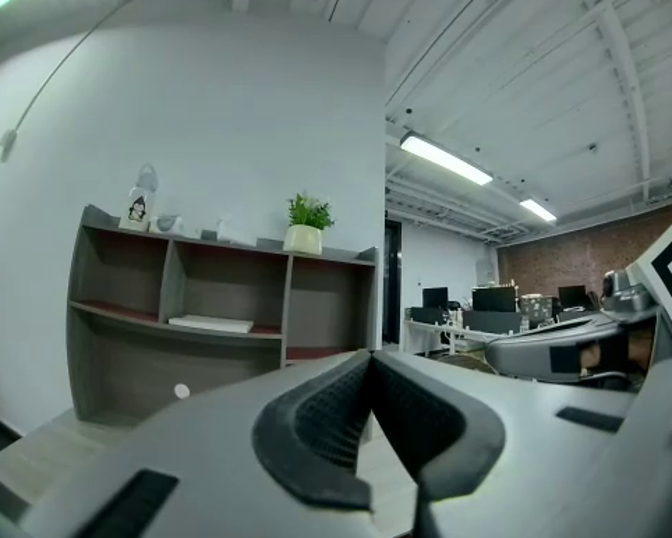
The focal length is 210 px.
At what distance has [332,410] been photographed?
77 millimetres

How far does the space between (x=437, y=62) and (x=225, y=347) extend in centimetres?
212.7

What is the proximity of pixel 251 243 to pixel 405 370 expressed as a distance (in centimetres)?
54.1

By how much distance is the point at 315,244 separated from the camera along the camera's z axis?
1.870 ft

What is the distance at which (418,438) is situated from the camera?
69 millimetres

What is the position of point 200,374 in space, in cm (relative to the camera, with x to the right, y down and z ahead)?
(-39.9, 30.8, 54.5)

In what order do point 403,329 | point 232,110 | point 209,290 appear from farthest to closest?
point 403,329 → point 232,110 → point 209,290

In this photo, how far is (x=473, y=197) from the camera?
9.228 feet

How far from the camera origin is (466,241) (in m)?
4.160

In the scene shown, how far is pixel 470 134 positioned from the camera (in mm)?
1680

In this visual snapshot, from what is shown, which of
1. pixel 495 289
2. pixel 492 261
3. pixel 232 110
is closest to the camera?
pixel 232 110

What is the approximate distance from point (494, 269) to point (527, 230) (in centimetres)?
124.2

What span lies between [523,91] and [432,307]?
115.95 inches

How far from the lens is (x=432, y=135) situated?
5.859 feet

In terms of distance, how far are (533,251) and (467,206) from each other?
90.20 inches

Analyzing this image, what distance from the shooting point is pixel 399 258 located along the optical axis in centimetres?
369.9

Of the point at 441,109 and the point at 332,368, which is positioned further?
the point at 441,109

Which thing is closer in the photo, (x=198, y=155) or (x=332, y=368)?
(x=332, y=368)

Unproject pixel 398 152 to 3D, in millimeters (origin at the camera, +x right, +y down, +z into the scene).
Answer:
(683, -1329, 2113)

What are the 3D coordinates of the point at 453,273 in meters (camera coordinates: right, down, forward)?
(2.429, 0.131, 3.953)

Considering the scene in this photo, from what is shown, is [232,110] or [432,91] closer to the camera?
[232,110]

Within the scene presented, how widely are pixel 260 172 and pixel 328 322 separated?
544 mm

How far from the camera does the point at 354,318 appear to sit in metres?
0.694
